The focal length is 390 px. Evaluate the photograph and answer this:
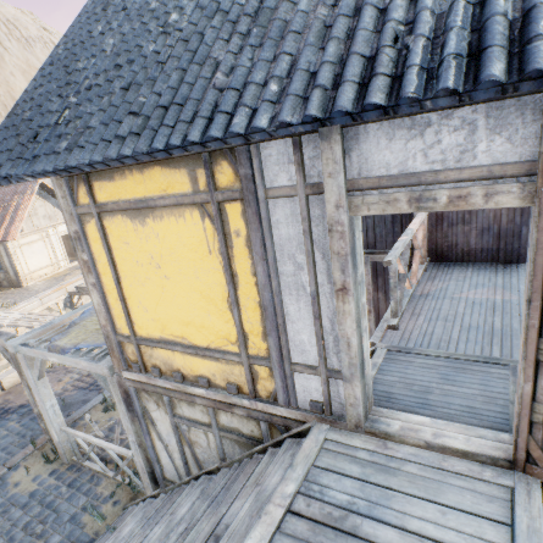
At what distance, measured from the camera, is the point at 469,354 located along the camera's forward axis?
4.92 m

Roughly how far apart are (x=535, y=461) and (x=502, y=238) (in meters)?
5.46

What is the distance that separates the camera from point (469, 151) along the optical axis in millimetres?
2669

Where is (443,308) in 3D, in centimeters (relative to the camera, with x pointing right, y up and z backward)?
(267, -59, -621)

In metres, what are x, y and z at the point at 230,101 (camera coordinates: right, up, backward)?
(-0.31, 1.23, -2.91)

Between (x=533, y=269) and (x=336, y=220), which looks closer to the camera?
(x=533, y=269)

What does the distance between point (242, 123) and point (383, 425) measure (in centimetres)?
298

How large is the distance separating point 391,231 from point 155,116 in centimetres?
661

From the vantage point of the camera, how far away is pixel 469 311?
5.98 metres

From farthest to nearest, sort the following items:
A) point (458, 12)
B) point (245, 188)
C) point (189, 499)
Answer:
1. point (189, 499)
2. point (245, 188)
3. point (458, 12)

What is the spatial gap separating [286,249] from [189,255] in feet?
3.83

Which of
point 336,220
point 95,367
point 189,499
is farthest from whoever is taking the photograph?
point 95,367

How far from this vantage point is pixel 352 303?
3.37 metres

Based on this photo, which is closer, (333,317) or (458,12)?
(458,12)

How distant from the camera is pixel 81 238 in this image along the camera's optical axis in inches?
195

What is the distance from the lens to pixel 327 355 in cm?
375

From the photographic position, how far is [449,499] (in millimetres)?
2974

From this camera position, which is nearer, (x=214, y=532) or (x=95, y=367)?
(x=214, y=532)

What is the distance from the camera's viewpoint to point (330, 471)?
11.0 ft

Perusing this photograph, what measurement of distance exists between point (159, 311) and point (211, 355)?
2.85 ft

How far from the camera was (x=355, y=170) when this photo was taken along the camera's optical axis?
3.05m

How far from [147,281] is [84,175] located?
54.9 inches

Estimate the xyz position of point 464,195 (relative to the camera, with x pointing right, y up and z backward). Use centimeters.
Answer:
(130, 50, -274)
